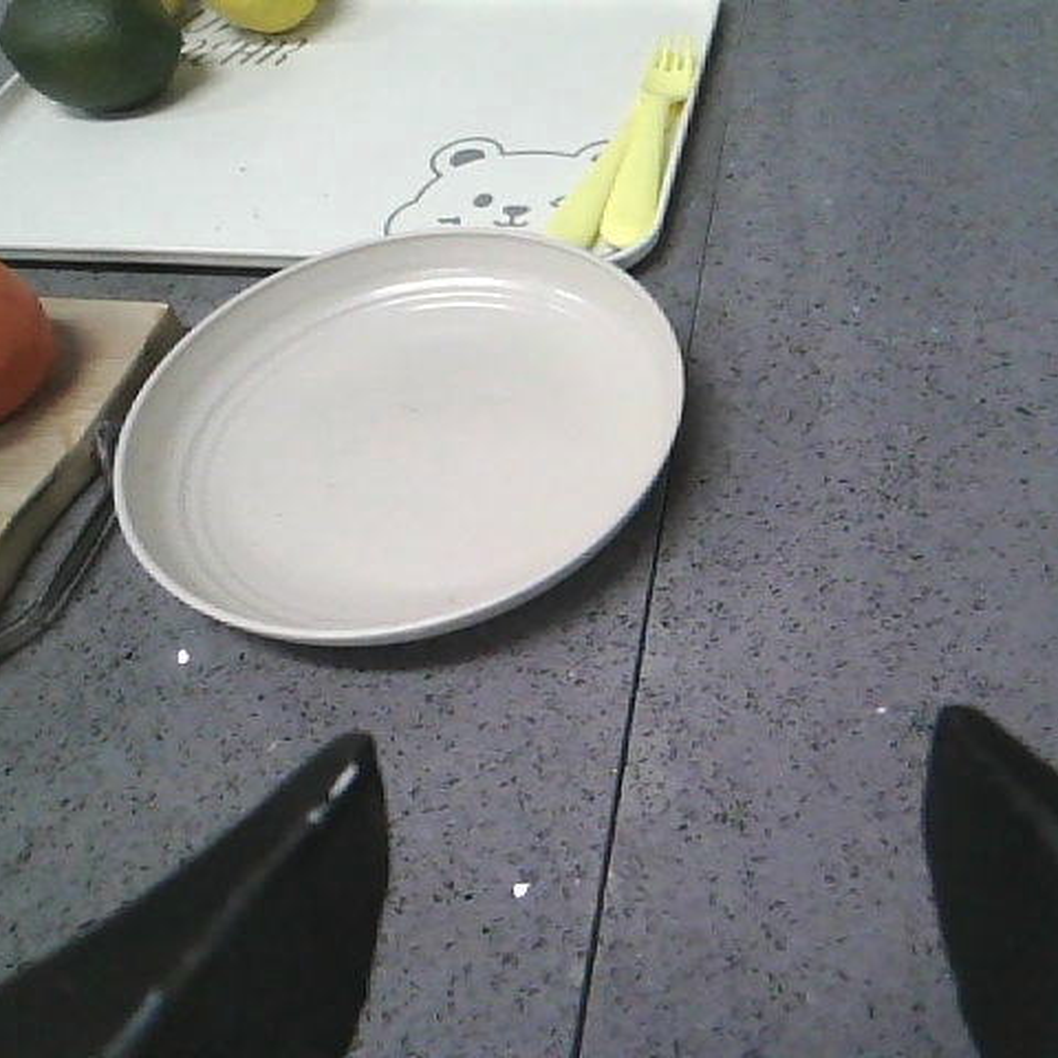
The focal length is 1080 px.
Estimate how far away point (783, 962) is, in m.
0.272
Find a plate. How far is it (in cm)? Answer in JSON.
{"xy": [400, 430], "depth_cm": 40.8}
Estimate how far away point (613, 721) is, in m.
0.320
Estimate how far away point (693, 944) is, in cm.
27.7
